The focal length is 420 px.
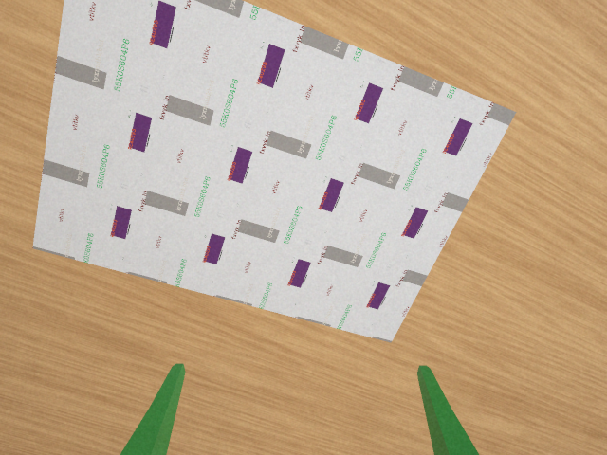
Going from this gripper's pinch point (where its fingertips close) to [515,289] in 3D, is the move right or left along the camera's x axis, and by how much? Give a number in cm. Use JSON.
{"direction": "right", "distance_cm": 18.0}

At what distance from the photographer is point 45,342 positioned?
345mm

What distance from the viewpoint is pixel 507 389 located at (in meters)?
0.40

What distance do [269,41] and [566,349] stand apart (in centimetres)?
36.9

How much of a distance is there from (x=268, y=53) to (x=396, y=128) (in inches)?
3.93

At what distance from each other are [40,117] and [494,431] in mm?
483

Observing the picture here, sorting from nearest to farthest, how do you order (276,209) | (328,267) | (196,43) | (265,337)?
(196,43)
(276,209)
(328,267)
(265,337)

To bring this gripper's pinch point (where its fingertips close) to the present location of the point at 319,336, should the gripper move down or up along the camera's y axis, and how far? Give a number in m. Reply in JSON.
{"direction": "down", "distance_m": 0.046}

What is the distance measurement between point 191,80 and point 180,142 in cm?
4.2

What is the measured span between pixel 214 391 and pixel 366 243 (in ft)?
0.64

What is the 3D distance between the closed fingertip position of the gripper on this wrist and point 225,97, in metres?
0.20

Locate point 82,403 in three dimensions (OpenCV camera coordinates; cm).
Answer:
(-19.8, 15.7, 37.3)

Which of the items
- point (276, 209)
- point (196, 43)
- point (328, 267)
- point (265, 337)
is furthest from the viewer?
point (265, 337)

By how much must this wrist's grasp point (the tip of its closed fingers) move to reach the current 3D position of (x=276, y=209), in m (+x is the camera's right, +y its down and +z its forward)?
(-0.019, -0.061, 0.168)

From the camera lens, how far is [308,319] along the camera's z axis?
35.2 cm

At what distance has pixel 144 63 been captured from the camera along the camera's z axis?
0.868 ft

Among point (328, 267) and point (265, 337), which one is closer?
point (328, 267)

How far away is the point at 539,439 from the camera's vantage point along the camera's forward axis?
43.1cm

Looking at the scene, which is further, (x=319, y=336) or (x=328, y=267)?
(x=319, y=336)

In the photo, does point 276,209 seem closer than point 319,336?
Yes

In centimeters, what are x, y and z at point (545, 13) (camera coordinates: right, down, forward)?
(15.5, -13.7, 26.8)

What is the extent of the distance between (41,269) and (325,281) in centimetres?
21.9

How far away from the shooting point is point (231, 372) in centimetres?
37.0

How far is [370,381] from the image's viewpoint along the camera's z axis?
38.4 cm

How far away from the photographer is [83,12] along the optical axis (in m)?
0.25

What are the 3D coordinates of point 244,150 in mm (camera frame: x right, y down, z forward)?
(-41, -54, 291)

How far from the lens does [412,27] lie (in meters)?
0.27
